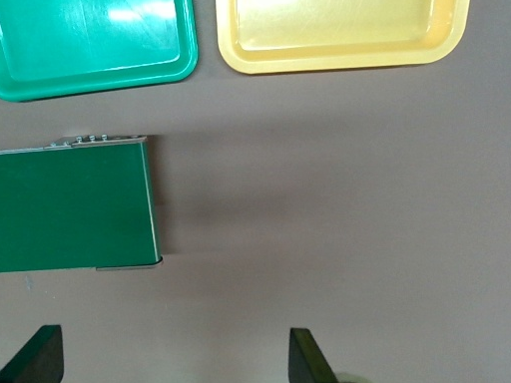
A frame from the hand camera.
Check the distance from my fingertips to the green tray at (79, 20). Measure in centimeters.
41.1
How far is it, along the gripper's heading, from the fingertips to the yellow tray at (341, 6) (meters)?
0.295
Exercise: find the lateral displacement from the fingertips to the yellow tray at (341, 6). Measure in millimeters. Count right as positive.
167
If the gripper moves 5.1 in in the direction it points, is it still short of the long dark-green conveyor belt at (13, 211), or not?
yep
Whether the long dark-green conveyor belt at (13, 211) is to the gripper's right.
nope
